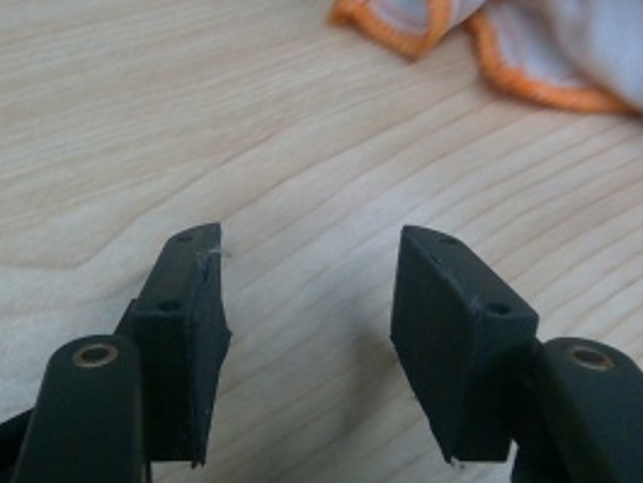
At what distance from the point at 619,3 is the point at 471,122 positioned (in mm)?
47

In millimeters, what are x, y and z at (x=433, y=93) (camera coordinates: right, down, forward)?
(31, -42, 154)

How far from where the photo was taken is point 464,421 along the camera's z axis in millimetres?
76

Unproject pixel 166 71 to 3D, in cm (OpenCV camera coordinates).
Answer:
(-4.4, -4.8, 14.6)

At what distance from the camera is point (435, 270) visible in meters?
0.084

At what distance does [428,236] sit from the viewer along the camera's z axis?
9.4 cm

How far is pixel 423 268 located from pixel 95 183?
8.2cm

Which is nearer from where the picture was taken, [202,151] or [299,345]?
[299,345]

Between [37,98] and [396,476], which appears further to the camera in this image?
[37,98]

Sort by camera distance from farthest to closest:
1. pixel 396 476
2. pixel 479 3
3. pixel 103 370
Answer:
pixel 479 3
pixel 396 476
pixel 103 370

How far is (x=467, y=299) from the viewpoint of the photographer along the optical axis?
0.075 m

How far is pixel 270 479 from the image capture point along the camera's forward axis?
9.7cm

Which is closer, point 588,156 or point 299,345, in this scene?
point 299,345

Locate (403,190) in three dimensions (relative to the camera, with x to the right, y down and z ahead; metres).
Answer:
(0.020, -0.013, 0.135)

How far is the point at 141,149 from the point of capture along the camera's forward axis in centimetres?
13.1

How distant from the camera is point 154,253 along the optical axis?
0.383 feet

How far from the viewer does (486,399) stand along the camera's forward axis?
0.248 ft

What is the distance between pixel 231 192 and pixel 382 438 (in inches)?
2.57

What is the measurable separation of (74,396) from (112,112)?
0.098 meters

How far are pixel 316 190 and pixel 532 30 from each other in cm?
9.2

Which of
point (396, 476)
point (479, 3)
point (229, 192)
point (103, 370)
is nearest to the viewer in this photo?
point (103, 370)

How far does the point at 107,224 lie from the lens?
11.9cm

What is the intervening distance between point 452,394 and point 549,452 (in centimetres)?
1.4
